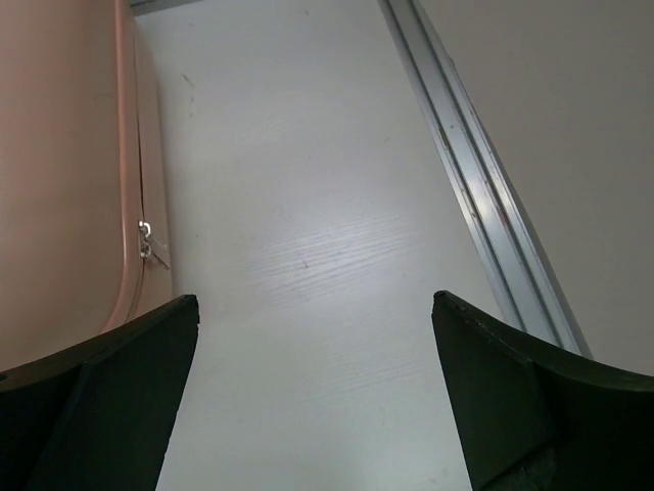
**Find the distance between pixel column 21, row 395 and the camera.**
Maybe 6.4 cm.

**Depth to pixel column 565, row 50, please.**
Approximately 46.1 cm.

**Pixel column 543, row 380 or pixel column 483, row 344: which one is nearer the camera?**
Pixel column 543, row 380, by the look of it.

